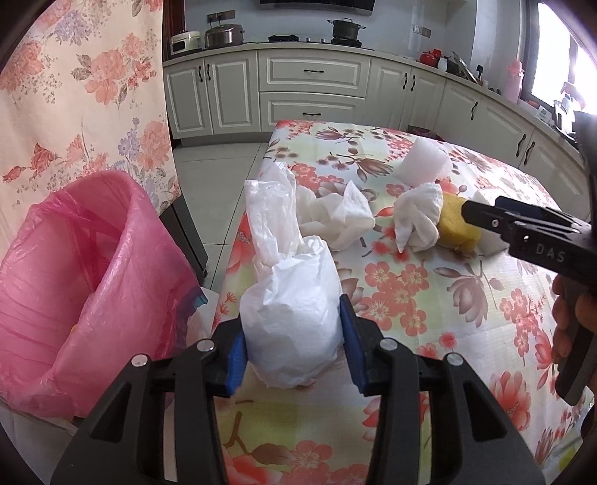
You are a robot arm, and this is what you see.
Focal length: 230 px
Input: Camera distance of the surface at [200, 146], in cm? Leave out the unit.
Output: 165.1
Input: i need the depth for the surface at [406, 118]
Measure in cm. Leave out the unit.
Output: 137.1
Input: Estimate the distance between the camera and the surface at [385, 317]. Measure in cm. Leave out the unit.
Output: 16.2
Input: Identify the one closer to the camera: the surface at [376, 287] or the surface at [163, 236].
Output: surface at [163, 236]
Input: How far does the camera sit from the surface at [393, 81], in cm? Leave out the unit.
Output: 117.3
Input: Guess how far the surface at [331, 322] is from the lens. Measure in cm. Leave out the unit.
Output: 9.5
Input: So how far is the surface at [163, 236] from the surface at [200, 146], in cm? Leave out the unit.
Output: 183.8
